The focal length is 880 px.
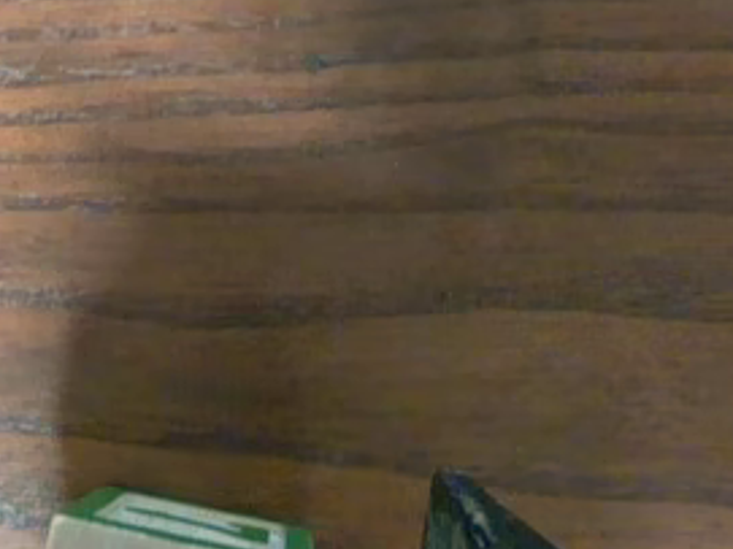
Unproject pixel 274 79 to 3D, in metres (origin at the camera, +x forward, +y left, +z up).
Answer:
(0.134, 0.014, 0.030)

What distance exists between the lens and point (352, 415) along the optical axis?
0.422 feet

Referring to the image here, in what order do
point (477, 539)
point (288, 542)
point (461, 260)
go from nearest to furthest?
1. point (477, 539)
2. point (288, 542)
3. point (461, 260)

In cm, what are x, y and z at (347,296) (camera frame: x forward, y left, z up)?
(13.1, 0.3, -0.3)

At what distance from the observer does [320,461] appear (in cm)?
12.7

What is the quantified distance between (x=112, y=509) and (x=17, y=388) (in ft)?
0.094

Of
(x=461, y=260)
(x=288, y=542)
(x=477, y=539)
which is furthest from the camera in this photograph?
(x=461, y=260)

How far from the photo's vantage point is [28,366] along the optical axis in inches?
4.90

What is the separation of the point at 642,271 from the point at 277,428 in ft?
0.184

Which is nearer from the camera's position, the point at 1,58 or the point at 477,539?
the point at 477,539

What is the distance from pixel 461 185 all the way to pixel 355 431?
39 mm

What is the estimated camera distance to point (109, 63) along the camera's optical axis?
0.432ft

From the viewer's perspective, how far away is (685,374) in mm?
134

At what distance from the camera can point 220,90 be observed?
0.133 meters

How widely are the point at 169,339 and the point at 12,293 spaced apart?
2.5 cm

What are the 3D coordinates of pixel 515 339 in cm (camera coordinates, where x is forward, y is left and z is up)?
(13.2, -2.0, -0.9)

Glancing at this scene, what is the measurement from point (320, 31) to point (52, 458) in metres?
0.076

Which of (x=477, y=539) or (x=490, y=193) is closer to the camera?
(x=477, y=539)

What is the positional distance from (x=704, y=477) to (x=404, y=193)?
55 mm

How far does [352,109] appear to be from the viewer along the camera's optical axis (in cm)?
13.4

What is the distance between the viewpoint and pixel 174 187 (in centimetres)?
13.0

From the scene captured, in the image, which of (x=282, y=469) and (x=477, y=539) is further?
(x=282, y=469)

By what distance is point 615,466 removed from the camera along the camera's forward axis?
0.131 meters
